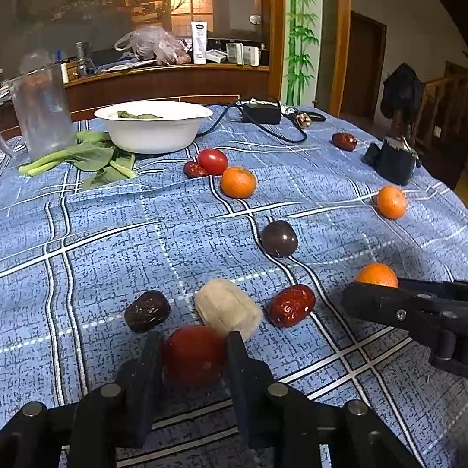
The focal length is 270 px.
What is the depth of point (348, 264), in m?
0.179
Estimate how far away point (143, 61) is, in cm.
67.3
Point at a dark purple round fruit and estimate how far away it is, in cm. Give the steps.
Position in the image: (279, 238)
Opposite edges: (270, 223), (287, 257)
Apparent size = sqrt((287 - 270)^2 + (257 - 223)^2) = 38 px
True size ≈ 2.7 cm
Depth = focal length * true size / apparent size = 270 * 2.7 / 38 = 19.2 cm
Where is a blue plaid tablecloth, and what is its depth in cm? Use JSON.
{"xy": [32, 247], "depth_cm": 19.5}
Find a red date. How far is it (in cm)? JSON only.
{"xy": [291, 305], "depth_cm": 14.0}
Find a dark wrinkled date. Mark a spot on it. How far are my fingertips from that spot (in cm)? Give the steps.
Where the fingertips would meet: pixel (193, 338), depth ≈ 13.1 cm
Dark wrinkled date: pixel (147, 310), depth ≈ 14.3 cm
Ahead = object depth - fingertip depth = 14.3 - 13.1 = 1.2 cm
Right of the fingertips ≈ -2.5 cm
Down from the fingertips ≈ -1.2 cm
Straight-line distance = sqrt(ahead^2 + right^2 + down^2) = sqrt(1.2^2 + (-2.5)^2 + (-1.2)^2) = 3.0 cm
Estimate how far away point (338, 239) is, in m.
0.197
